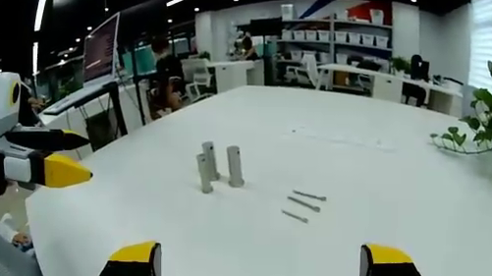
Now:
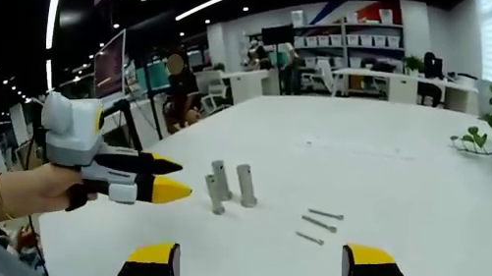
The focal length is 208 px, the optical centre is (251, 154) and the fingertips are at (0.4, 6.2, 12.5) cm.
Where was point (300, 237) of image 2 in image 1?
[285, 216]
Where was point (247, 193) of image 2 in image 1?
[236, 173]
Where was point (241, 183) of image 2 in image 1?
[230, 163]
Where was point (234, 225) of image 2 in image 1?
[222, 203]
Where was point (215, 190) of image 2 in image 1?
[205, 169]
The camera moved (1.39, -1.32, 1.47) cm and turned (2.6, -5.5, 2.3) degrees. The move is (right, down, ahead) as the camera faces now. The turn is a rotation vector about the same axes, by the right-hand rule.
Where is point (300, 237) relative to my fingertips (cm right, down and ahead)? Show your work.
Match in image 1: (285, 216)
Lens distortion: too large to triangulate
Depth by eye: about 23.9 cm
Right of the camera: about 6.1 cm
Down from the camera: about 10.4 cm
Offset = (right, down, depth) - fingertips = (6.1, 10.4, 23.9) - (0.4, 6.2, 12.5) = (5.7, 4.2, 11.4) cm
Would closing now pinch that exact spot? no
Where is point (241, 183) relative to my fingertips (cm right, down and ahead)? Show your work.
Match in image 1: (230, 163)
Lens distortion: small
With the camera's turn undone = (230, 163) rotated by (-2.6, 5.5, -2.3) degrees = (251, 173)
Parallax in x = 251 - 241 = 10 px
Pixels from centre = 251 - 251 = 0 px
Depth = (focal length * move right - pixels from centre * move ahead) / parallax = (208 * 1.39 - 0 * 1.47) / 10 = (289.12 - 0) / 10 = 289.12 / 10 = 28.9 cm
Right of the camera = (x - centre x) * depth / focal length = (241 - 251) * 28.9 / 208 = -1.4 cm
Down from the camera = (y - centre y) * depth / focal length = (183 - 154) * 28.9 / 208 = 4.0 cm
Offset = (right, down, depth) - fingertips = (-1.4, 4.0, 28.9) - (0.4, 6.2, 12.5) = (-1.8, -2.2, 16.4) cm
Would closing now pinch that exact spot? no
